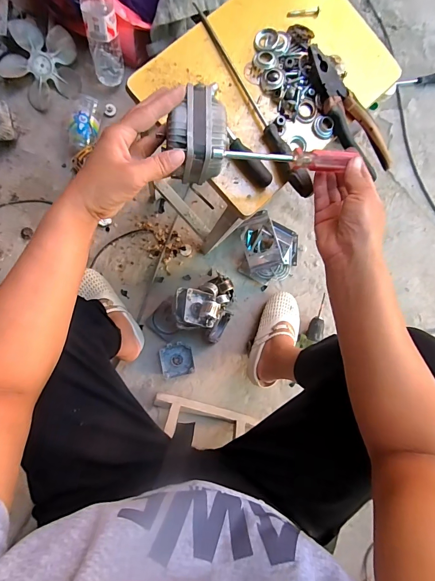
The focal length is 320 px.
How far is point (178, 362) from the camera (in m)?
0.84
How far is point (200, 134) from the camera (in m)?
0.33
